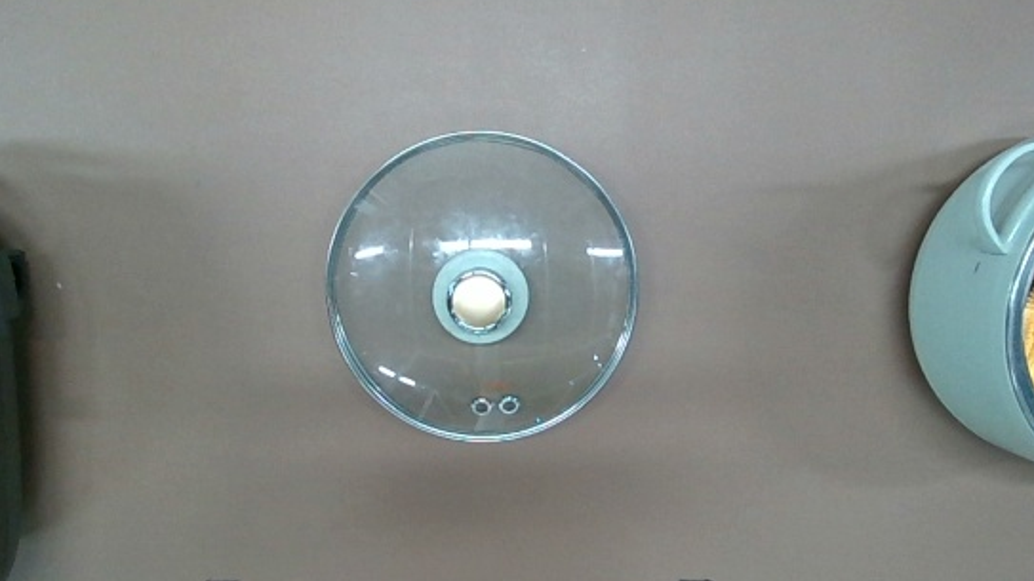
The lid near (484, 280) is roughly 0.236 m across.
